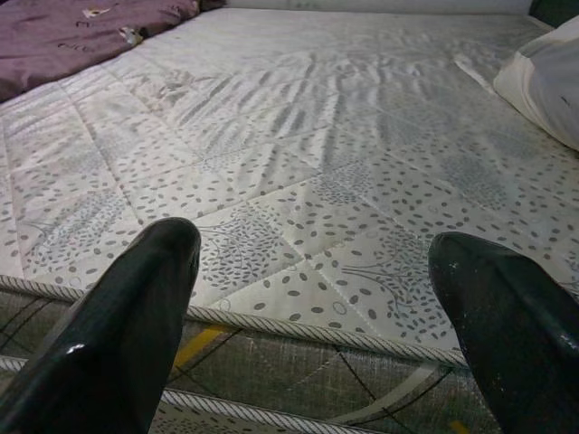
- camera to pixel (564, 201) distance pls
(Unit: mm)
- 385mm
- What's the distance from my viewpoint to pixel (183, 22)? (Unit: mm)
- 1137mm
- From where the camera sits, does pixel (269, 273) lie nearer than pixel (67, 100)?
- Yep
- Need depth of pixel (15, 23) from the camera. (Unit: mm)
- 986mm
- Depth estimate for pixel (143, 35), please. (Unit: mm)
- 962mm
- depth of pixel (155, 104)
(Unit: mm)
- 595mm
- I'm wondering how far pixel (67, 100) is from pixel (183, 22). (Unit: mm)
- 671mm
